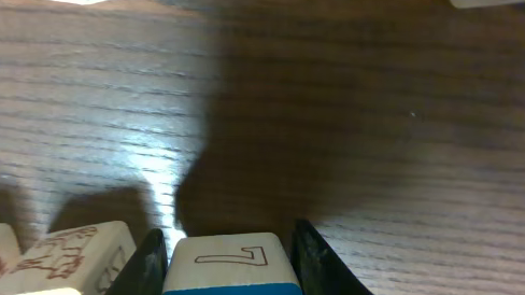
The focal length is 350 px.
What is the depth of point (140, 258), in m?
0.073
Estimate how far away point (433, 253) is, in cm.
10.0
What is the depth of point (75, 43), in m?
0.096
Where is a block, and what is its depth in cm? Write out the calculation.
Pixel: (230, 285)
Edge pixels: (166, 278), (296, 278)
Span in pixels = 296 - 166 = 130 px
Physical span ≈ 2.9 cm
Depth = focal length × physical span / span in pixels = 350 × 2.9 / 130 = 7.8 cm
